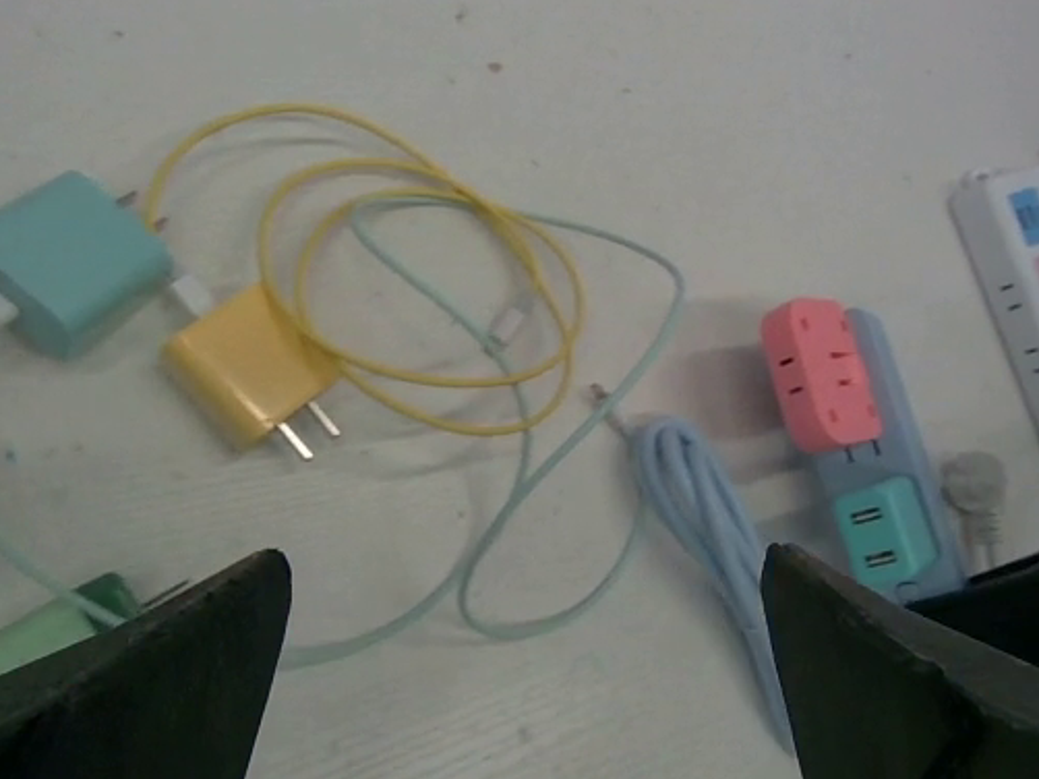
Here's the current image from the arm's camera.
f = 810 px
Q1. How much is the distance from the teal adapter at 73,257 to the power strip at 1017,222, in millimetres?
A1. Approximately 491 mm.

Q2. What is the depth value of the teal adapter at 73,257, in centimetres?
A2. Around 23.7 cm.

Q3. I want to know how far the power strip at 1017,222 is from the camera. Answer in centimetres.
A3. The camera is 48.5 cm from the power strip at 1017,222.

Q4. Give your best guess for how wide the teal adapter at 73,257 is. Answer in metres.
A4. It's about 0.043 m across.

